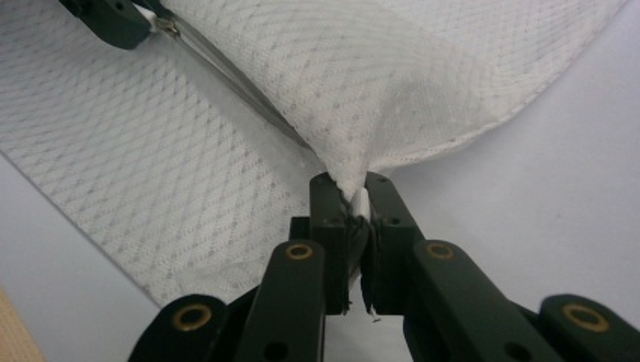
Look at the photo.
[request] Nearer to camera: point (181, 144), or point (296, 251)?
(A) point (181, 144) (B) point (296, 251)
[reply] B
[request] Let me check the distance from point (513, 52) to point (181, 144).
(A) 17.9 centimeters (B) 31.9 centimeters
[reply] A
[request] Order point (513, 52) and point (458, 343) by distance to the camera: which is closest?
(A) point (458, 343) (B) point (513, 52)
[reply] A
